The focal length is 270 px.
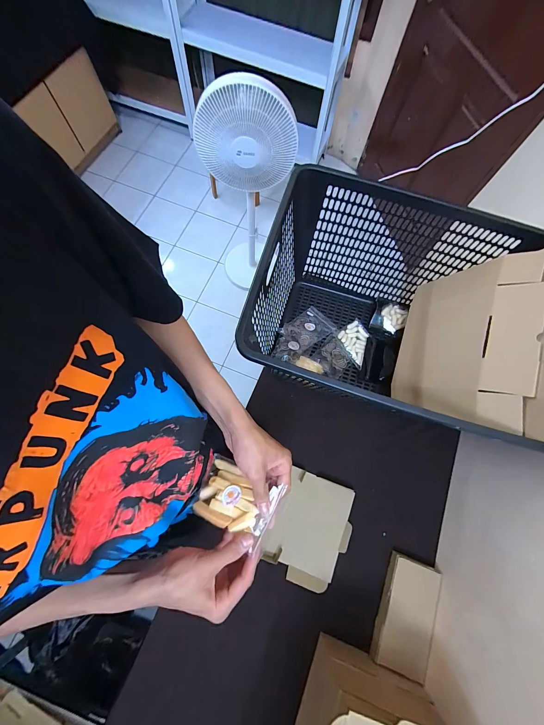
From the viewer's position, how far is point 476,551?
60.3 centimetres

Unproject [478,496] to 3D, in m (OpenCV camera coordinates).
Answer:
(0.492, 0.321, 0.652)

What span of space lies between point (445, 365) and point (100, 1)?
259.8 cm

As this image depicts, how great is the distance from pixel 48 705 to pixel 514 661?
113.1cm

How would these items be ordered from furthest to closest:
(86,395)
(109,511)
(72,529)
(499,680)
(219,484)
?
(499,680), (219,484), (109,511), (72,529), (86,395)

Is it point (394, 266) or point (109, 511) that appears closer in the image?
point (109, 511)

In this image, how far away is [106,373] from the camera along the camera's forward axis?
8.83 inches

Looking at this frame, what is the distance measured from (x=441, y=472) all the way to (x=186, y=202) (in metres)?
2.089

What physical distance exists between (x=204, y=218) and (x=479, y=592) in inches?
85.77

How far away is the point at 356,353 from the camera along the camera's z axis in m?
0.748

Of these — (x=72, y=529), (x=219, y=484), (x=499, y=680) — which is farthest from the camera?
(x=499, y=680)

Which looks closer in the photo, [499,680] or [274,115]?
[499,680]

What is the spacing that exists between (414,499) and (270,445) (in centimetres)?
51.9

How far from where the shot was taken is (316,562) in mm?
607

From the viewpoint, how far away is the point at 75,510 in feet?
0.806

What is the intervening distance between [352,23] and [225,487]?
2201 millimetres

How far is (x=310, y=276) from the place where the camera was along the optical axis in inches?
32.23

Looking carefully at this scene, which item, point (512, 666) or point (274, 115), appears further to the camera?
point (274, 115)

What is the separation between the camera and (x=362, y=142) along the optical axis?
1.936 meters

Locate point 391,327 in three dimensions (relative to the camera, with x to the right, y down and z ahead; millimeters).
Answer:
(330, -97, 756)

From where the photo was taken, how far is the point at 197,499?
16.58 inches

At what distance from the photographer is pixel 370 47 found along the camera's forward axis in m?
1.429

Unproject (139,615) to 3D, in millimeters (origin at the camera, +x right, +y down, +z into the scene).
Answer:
(-536, 1027, 1108)
